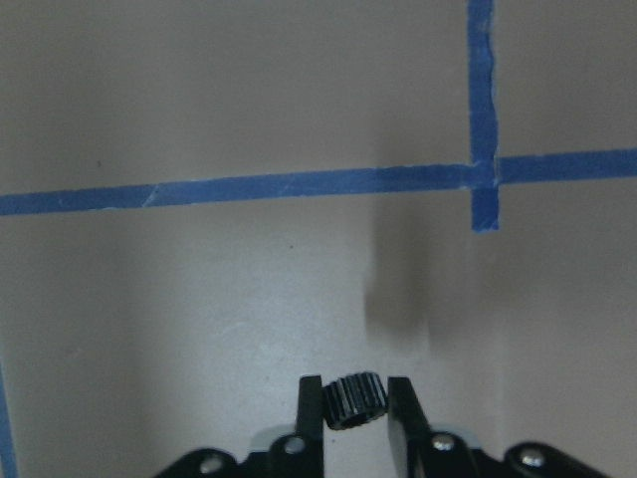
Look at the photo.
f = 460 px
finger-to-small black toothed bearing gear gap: 2.6 centimeters
